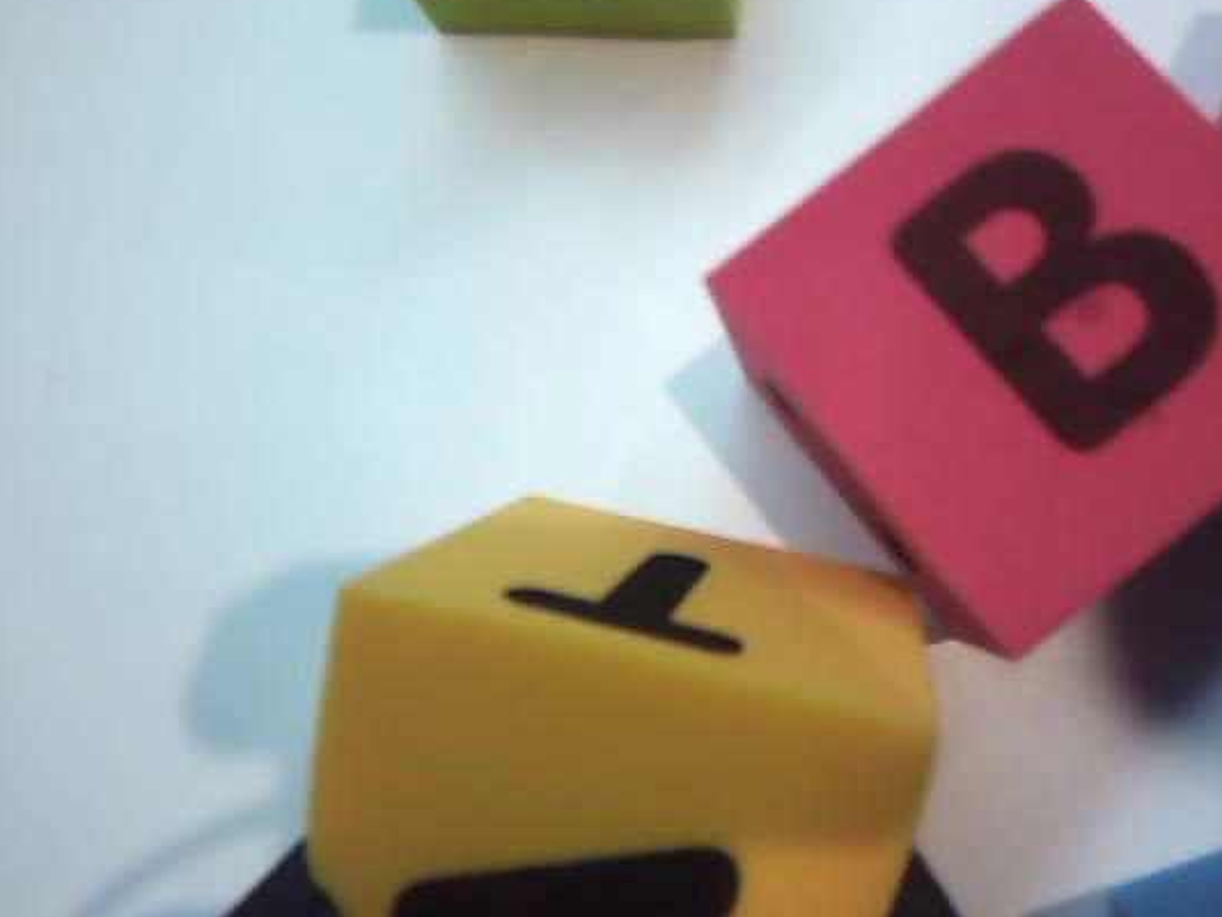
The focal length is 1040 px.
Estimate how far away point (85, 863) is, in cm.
15.6
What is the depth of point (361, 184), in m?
0.172
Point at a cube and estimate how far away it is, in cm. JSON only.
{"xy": [624, 741], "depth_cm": 7.9}
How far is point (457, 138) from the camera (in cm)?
17.1
